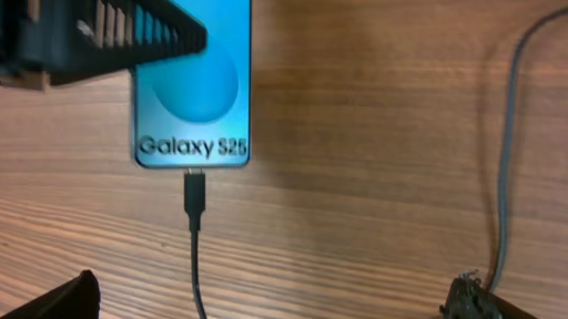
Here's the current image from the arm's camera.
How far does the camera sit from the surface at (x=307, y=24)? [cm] Maybe 26.9 cm.
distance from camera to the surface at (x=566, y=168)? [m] Roughly 0.223 m from the viewpoint.
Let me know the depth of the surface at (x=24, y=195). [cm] 35.9 cm.
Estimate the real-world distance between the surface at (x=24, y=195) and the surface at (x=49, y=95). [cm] approx 10.7 cm
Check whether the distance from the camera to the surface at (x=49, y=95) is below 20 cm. no
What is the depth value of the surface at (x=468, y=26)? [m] Somewhere near 0.238 m.
